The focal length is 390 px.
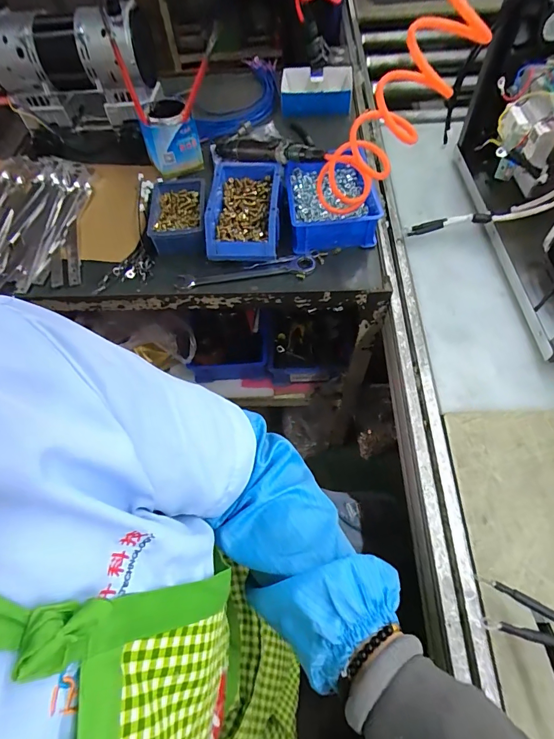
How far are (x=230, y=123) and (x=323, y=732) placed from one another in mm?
1500

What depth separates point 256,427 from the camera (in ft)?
1.184

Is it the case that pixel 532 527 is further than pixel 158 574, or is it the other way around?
pixel 532 527

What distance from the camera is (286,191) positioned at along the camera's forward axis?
0.717 m

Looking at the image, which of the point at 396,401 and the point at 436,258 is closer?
the point at 396,401

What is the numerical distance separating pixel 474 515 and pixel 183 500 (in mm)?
353

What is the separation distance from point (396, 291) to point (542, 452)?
296 mm

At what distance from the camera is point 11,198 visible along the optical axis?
2.640ft

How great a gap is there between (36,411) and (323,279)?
52.4 cm

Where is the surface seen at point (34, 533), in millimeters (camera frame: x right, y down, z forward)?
(-103, 70, 164)

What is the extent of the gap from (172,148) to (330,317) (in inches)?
21.06

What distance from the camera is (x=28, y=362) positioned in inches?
6.78

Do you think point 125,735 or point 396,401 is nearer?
point 125,735

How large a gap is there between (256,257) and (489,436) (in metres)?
0.433

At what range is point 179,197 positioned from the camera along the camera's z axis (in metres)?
0.708

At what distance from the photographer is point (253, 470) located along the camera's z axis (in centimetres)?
33.2

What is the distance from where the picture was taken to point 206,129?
0.997m

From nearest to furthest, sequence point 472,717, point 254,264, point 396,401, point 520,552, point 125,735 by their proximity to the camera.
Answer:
point 125,735, point 472,717, point 520,552, point 396,401, point 254,264

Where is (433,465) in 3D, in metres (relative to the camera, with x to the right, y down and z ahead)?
(0.199, 0.122, 0.491)

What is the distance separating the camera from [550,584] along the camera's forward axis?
412mm

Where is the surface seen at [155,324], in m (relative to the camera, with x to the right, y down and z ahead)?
(-0.266, -0.097, 0.842)

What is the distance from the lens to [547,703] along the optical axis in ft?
1.182

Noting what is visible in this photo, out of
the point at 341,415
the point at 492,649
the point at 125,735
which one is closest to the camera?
the point at 125,735
